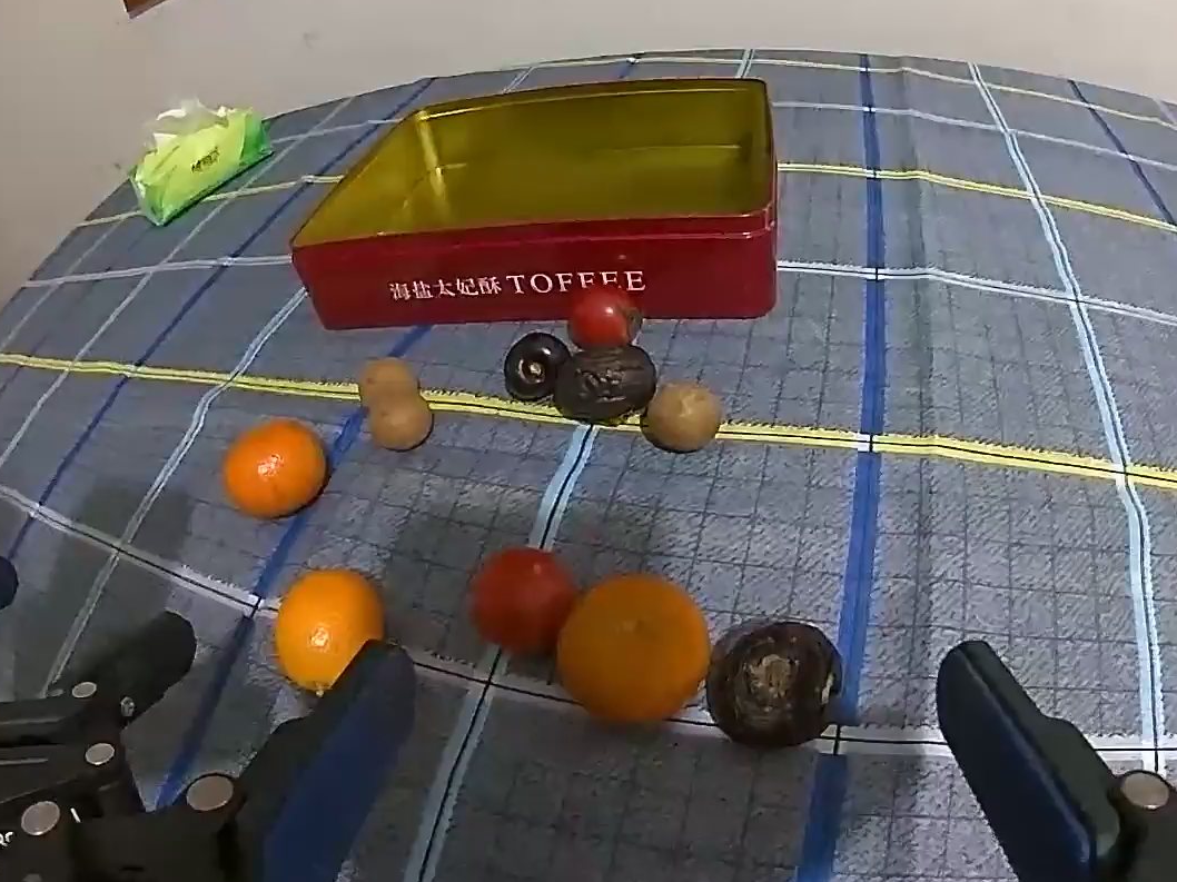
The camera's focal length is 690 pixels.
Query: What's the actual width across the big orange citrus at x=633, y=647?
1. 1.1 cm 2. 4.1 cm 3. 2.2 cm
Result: 2. 4.1 cm
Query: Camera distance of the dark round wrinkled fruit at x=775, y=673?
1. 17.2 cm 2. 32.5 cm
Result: 1. 17.2 cm
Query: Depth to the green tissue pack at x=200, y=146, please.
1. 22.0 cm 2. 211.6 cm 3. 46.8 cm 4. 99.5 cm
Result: 3. 46.8 cm
